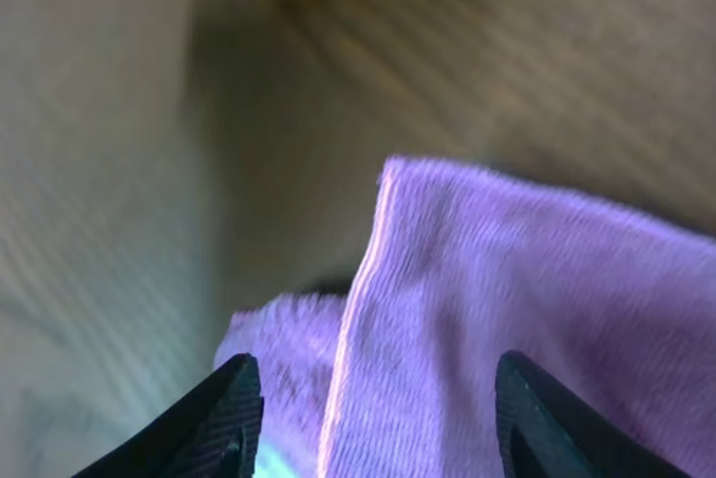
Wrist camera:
Along the tool axis, the purple cloth at pixel (511, 264) sits beyond the tool tip by 0.084 m.
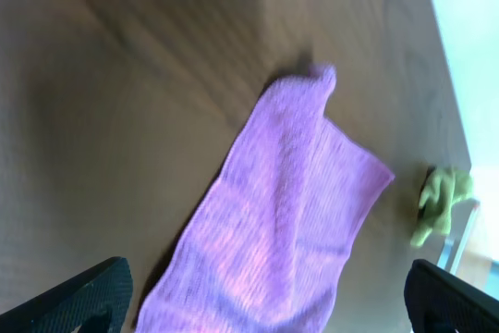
Along the tool axis, the purple cloth at pixel (248, 281) sits beyond the tool tip by 0.146 m.
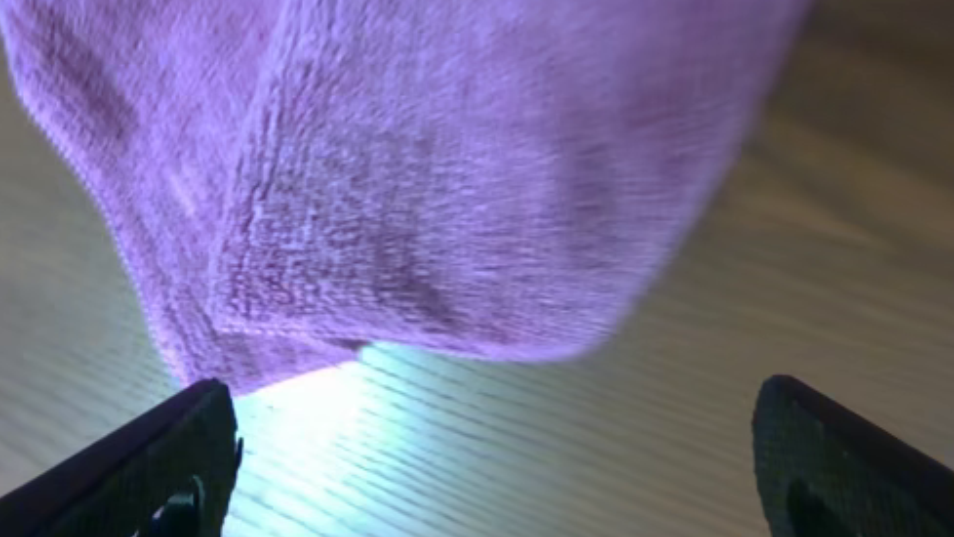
Along the tool axis, the purple cloth at pixel (395, 63) sits beyond the tool tip by 0.121 m.
